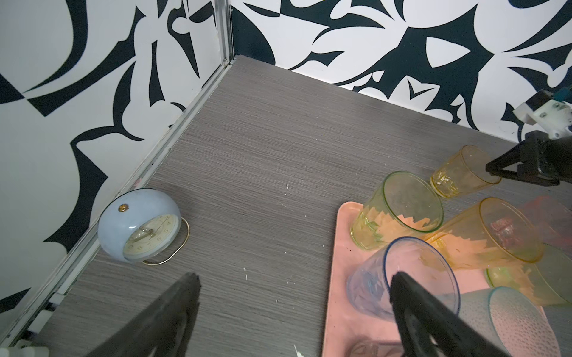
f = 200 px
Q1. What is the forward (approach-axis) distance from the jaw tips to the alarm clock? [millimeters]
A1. About 132 mm.

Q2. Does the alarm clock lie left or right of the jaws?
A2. I'd say left.

